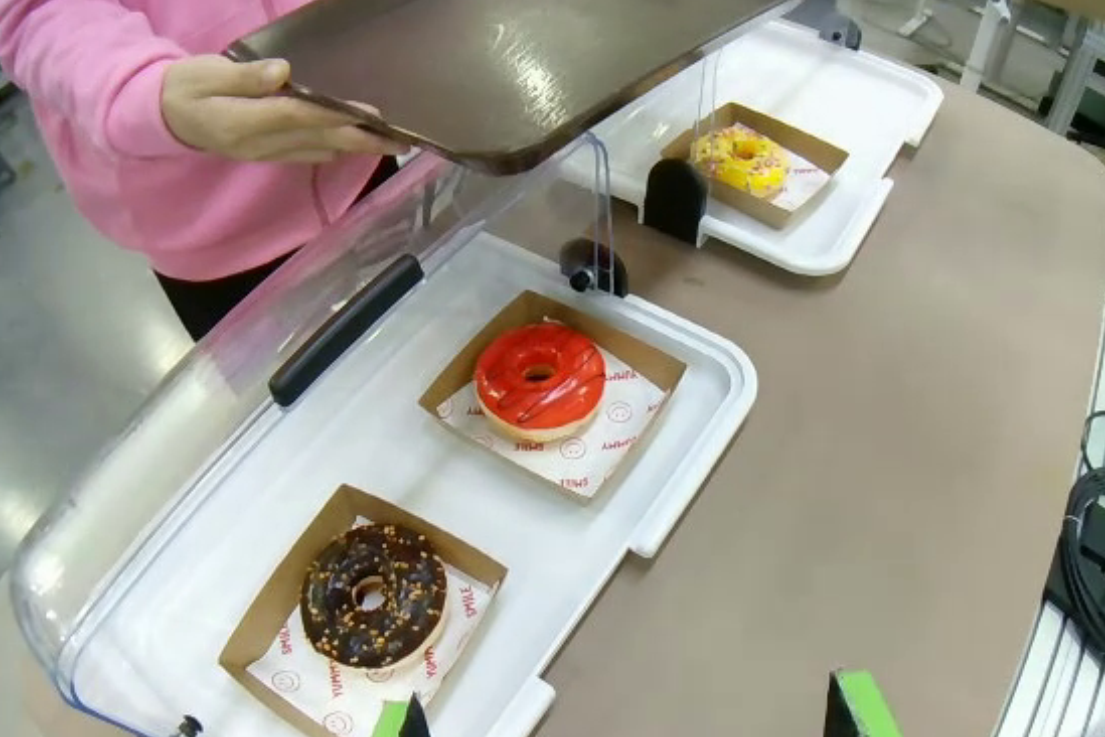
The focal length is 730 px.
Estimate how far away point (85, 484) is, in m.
0.287
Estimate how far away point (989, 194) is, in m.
0.689
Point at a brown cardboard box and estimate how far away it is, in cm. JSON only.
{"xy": [276, 603], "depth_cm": 41.7}
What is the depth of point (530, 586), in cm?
45.0
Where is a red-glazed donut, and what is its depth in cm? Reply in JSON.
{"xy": [540, 375], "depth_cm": 50.3}
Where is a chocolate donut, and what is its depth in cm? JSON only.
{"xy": [375, 588], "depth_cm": 41.8}
